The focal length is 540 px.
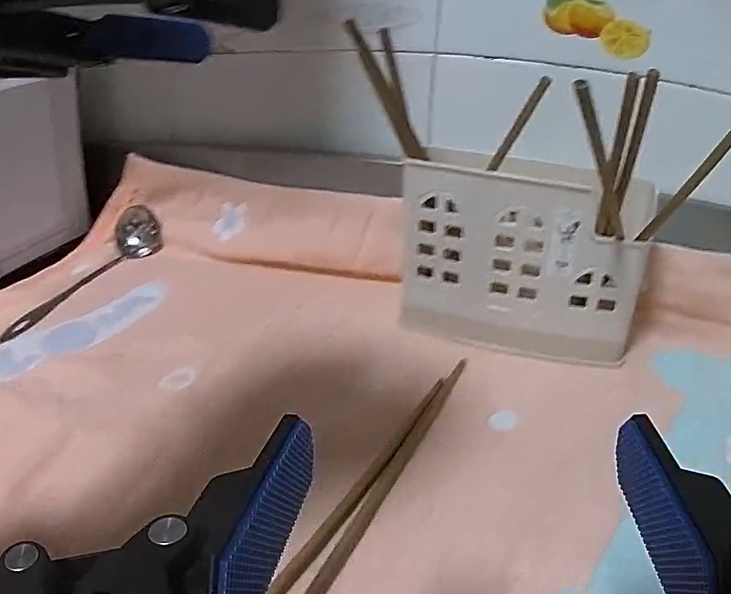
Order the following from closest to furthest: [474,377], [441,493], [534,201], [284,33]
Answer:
[441,493] < [534,201] < [474,377] < [284,33]

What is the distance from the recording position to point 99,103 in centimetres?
66.2

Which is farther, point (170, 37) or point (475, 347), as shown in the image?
point (475, 347)

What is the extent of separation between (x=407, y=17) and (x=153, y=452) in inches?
17.12

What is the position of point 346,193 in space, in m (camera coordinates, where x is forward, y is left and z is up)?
(0.540, 0.020, 0.104)

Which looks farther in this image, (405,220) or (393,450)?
(405,220)

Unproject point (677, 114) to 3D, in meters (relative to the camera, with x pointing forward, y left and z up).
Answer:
(0.415, -0.280, 0.169)

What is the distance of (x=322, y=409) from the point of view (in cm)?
36.1

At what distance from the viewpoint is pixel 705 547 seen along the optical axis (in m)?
0.065

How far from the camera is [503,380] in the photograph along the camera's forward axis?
389 millimetres

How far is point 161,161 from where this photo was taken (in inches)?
24.58

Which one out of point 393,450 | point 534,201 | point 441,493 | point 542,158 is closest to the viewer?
point 441,493

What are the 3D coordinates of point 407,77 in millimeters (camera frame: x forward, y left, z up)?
(501, -36, 215)

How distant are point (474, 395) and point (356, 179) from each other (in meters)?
0.260

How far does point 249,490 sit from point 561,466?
0.264 meters

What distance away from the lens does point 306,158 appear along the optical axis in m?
0.547

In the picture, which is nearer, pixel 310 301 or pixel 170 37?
pixel 170 37

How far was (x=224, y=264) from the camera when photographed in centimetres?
57.7

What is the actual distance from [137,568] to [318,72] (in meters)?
0.537

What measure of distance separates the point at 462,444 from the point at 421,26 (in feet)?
1.253

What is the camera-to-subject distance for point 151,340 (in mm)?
439

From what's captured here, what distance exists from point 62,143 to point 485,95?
1.615 ft

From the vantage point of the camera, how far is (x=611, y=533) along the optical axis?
25.1 centimetres
